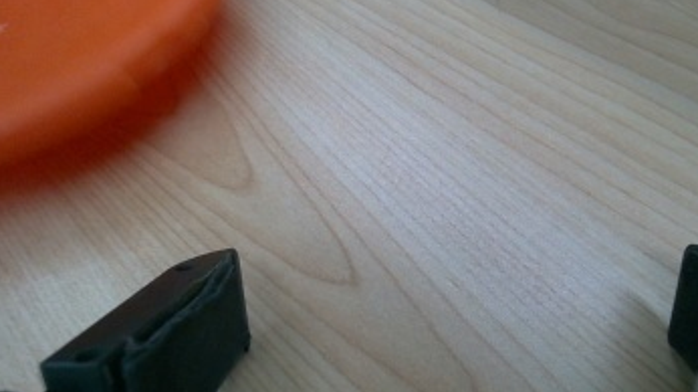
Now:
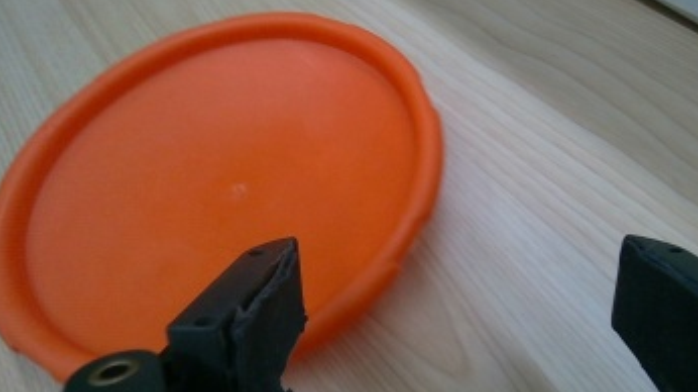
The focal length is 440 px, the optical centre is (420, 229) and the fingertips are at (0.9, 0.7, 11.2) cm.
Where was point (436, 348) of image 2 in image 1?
[218, 165]
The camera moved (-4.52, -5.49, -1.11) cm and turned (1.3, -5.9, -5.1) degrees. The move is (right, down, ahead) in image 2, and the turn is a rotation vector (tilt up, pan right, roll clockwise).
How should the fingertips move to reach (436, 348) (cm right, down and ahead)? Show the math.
In image 1: (218, 165)
Lens distortion: small
Corrected for the turn = (218, 165) rotated by (-1.3, 5.9, 5.1) degrees = (277, 163)
Shift in y = 163 - 348 = -185 px
Pixels from centre = 163 - 229 = -66 px
Depth = (focal length × move down - pixels from centre × move ahead) / shift = (440 × (-5.49) - (-66) × (-1.11)) / (-185) = (-2415.6 - 73.26) / (-185) = -2488.86 / (-185) = 13.5 cm
Right of the camera = (x - centre x) × depth / focal length = (436 - 420) × 13.5 / 440 = 0.5 cm
Down from the camera = (y - centre y) × depth / focal length = (348 - 229) × 13.5 / 440 = 3.7 cm
From the fingertips = (right, down, depth) - fingertips = (0.5, 3.7, 13.5) - (0.9, 0.7, 11.2) = (-0.4, 3.0, 2.3) cm
Would the fingertips close on that exact spot? no
